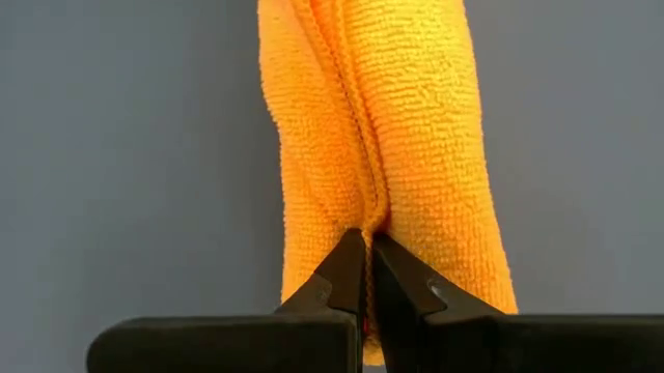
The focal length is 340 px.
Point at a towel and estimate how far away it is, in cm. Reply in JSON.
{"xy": [369, 77], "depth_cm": 10.4}
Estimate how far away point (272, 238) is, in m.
0.127
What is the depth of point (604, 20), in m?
0.161
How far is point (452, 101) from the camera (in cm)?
10.2
